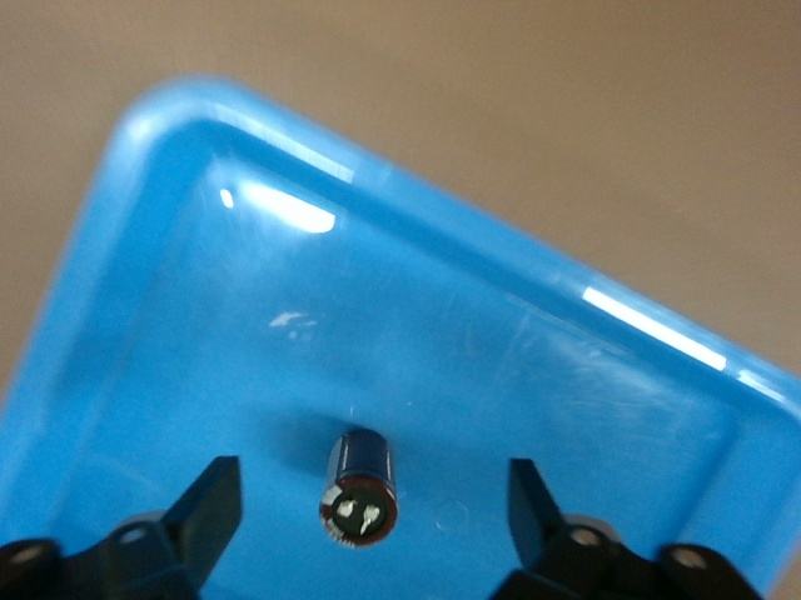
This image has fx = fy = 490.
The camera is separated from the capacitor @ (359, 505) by 7.2in.
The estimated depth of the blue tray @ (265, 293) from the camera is 8.5in.
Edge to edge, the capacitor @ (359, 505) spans 1.0in.
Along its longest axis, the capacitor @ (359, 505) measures 1.9in.
